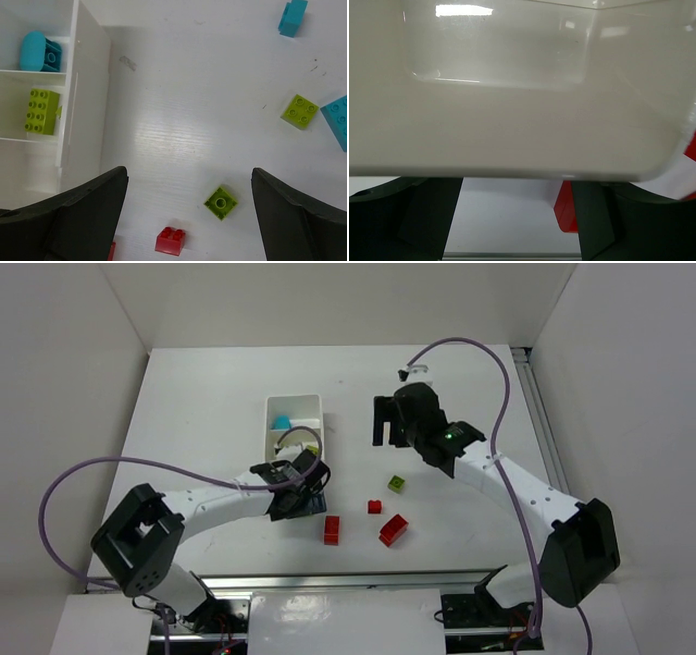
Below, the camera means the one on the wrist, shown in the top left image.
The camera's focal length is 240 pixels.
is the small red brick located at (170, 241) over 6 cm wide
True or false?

false

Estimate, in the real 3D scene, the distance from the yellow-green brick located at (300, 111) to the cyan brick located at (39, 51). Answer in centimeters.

roughly 36.0 cm

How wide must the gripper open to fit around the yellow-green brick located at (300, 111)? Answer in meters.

roughly 0.032 m

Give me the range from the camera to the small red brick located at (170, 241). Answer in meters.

roughly 0.292 m

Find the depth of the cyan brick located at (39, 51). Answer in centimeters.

roughly 32.4 cm

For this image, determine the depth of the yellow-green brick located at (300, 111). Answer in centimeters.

roughly 28.9 cm

